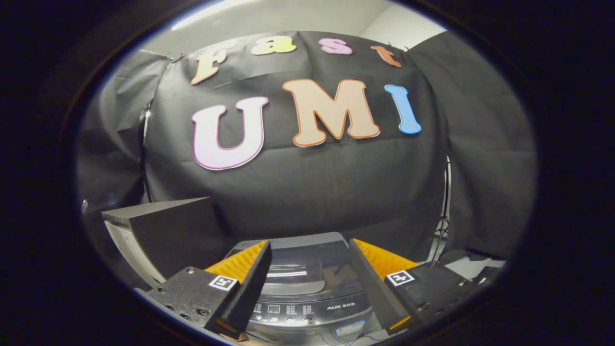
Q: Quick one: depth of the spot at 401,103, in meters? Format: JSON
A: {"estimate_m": 0.446}
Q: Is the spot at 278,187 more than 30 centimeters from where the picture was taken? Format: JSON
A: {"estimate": true}
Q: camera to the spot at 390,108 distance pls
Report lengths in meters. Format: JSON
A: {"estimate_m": 0.444}
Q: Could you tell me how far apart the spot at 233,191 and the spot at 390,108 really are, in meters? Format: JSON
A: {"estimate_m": 0.602}
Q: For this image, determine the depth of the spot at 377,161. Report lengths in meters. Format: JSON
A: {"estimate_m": 0.449}
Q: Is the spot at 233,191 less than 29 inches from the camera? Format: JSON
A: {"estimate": true}
